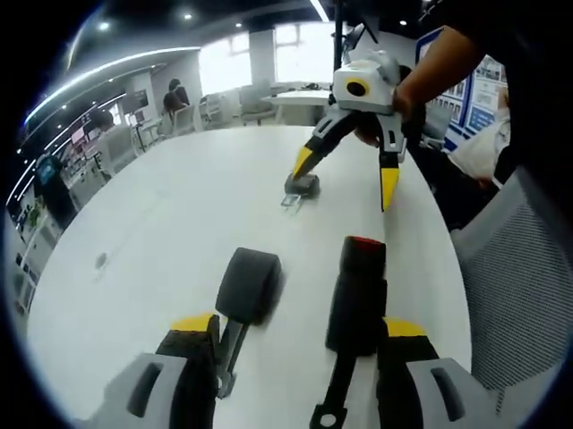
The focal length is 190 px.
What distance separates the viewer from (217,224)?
27.2cm

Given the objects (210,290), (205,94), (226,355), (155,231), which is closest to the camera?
(226,355)

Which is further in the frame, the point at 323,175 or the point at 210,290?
the point at 323,175

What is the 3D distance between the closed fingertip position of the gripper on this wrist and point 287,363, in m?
0.068

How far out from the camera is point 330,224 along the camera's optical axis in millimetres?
265

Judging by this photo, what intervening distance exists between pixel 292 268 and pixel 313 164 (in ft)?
0.465

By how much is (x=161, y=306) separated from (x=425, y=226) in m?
0.397

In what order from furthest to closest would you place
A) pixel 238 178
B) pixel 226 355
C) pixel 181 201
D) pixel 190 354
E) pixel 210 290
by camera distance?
pixel 238 178 > pixel 181 201 > pixel 210 290 > pixel 226 355 > pixel 190 354

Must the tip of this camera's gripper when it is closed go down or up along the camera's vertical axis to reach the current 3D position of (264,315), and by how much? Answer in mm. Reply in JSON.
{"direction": "down", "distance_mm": 27}

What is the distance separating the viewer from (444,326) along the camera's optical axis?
0.482ft

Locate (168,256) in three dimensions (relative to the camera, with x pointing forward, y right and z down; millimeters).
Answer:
(229, -182, 37)

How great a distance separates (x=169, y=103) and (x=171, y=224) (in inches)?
126.01

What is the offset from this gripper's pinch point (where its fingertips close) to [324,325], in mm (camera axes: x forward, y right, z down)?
(53, 25, 34)

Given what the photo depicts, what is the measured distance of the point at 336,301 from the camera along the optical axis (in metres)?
0.159

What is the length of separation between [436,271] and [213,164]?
50.9 cm

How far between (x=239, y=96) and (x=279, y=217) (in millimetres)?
4685

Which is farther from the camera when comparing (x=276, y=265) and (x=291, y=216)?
(x=291, y=216)

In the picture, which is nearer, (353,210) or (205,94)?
(353,210)

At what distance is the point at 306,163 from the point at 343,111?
0.095 m

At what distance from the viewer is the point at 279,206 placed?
298 millimetres

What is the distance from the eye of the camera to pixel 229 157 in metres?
0.452

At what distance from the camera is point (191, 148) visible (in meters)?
0.551

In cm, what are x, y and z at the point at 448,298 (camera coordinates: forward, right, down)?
(16.9, 19.4, 8.5)

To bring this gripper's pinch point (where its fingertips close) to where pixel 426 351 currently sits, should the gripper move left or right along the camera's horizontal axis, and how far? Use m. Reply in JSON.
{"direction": "right", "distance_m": 0.058}

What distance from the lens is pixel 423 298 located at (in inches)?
6.94

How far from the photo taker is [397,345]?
0.070 metres

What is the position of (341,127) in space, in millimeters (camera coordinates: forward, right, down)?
(229, 64, -143)
